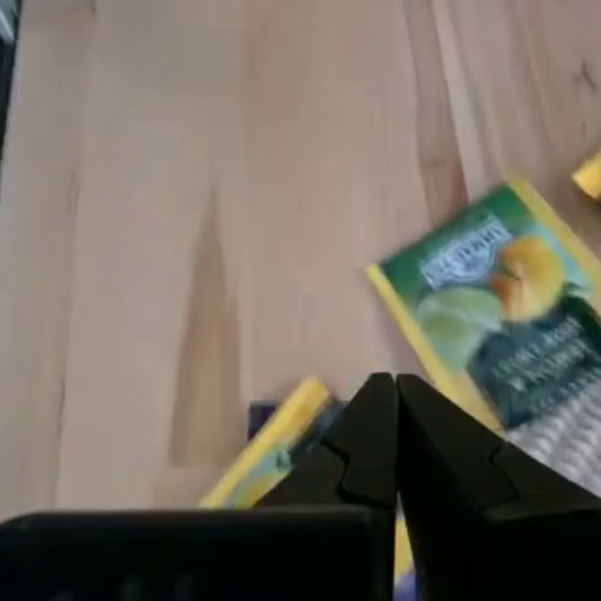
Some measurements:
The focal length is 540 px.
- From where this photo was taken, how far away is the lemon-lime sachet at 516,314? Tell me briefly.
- It's roughly 17.6 cm from the lens.
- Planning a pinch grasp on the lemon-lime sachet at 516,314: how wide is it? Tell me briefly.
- 6.5 cm or so.
